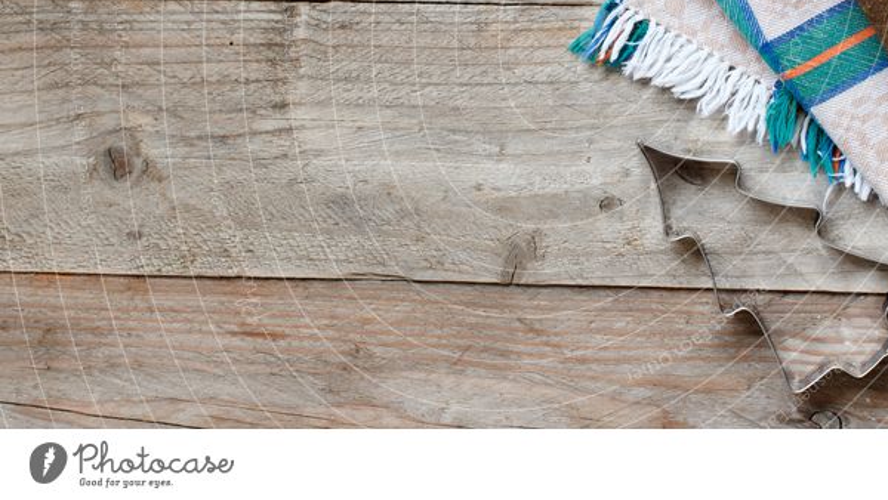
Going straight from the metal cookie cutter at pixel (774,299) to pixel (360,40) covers 0.240 meters.
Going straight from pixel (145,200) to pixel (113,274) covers 0.041 meters.
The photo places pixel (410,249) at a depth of 0.791 meters.
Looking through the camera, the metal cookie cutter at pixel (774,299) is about 0.779 meters away.
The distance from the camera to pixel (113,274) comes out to 0.799 meters.
